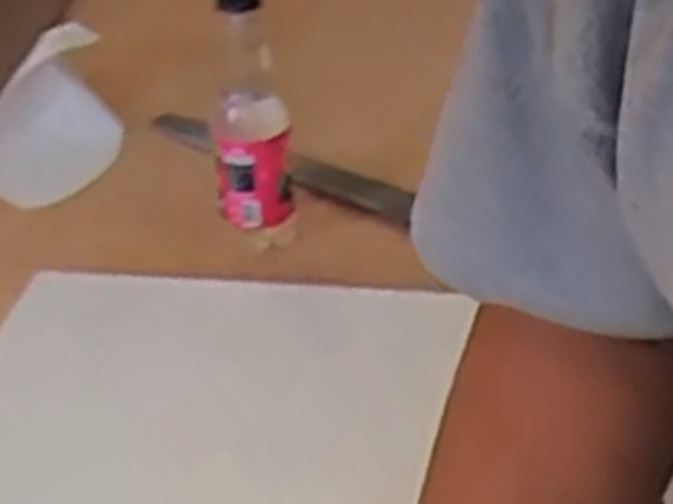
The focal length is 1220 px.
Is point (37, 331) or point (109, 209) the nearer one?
point (37, 331)

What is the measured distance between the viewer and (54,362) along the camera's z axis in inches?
30.28

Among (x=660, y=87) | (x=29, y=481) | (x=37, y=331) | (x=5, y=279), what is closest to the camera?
(x=660, y=87)

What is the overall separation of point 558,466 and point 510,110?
15.3 centimetres

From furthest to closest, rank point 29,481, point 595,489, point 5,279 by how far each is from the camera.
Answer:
1. point 5,279
2. point 29,481
3. point 595,489

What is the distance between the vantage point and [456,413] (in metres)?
0.467

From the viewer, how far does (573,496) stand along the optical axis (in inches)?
17.65

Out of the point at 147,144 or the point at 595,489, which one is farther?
the point at 147,144

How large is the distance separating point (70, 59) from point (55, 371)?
1.259 ft

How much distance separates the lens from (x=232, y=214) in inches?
33.37

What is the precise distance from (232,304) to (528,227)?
0.439 metres

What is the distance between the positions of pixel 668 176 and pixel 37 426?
524 millimetres

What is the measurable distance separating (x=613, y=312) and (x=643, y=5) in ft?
0.545

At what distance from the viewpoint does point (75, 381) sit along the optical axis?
763mm

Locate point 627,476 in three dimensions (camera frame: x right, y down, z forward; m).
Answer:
(0.108, 0.084, 0.454)

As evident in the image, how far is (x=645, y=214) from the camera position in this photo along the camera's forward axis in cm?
29.2

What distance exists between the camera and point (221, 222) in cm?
103.5

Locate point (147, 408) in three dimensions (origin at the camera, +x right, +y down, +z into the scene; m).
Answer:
(-0.118, 0.098, 0.759)

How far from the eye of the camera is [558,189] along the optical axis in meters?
0.373

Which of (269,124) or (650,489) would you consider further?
(269,124)

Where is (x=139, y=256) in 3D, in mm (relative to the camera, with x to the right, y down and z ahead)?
(-162, 3, 1003)

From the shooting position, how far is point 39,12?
1.391 metres

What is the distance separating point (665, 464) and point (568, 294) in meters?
0.095
